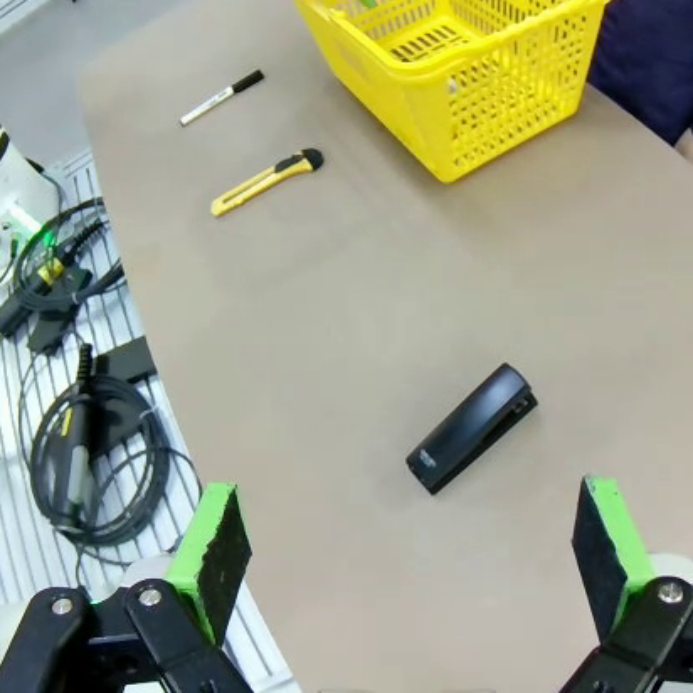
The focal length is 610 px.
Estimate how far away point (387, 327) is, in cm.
57.3
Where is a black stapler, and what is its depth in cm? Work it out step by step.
Pixel: (500, 402)
Endpoints: (415, 476), (524, 380)
Apparent size = sqrt((524 - 415)^2 + (476 - 380)^2) = 145 px
Real size: about 11.2 cm
Distance = focal length * real size / apparent size = 610 * 11.2 / 145 = 47.1 cm
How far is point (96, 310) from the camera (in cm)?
84.6
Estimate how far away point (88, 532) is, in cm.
64.2
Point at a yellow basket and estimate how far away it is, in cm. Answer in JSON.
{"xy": [471, 52], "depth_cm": 47.5}
